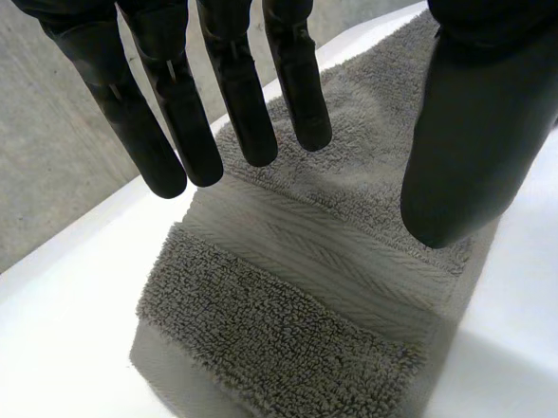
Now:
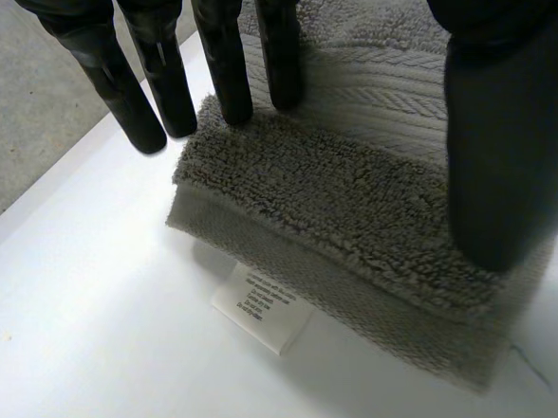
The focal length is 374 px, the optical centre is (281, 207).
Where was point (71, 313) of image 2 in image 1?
[29, 409]
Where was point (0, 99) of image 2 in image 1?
[20, 173]
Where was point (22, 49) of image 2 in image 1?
[50, 133]
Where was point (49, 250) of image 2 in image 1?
[28, 333]
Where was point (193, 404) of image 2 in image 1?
out of view
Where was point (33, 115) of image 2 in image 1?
[47, 188]
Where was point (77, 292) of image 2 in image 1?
[40, 387]
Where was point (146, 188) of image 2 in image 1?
[126, 287]
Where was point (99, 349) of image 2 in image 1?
out of view
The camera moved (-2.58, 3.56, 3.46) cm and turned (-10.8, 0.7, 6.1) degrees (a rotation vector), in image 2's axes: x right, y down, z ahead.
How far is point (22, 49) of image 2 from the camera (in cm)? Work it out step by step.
In image 1: (50, 133)
Lens distortion: small
Corrected for the turn = (50, 133) rotated by (10.8, -0.7, -6.1) degrees = (21, 83)
Disparity in y = 83 − 49 = 34 px
Pixels from centre = 83 − 207 = -124 px
Depth = (focal length × move down − pixels from centre × move ahead) / disparity = (374 × 3.56 − (-124) × 3.46) / 34 = (1331.44 − (-429.04)) / 34 = 1760.48 / 34 = 51.8 cm
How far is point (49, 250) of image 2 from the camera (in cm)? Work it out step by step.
In image 1: (28, 333)
Lens distortion: small
Corrected for the turn = (28, 333) rotated by (10.8, -0.7, -6.1) degrees = (45, 284)
Disparity in y = 284 − 250 = 34 px
Pixels from centre = 284 − 207 = 77 px
Depth = (focal length × move down − pixels from centre × move ahead) / disparity = (374 × 3.56 − 77 × 3.46) / 34 = (1331.44 − 266.42) / 34 = 1065.02 / 34 = 31.3 cm
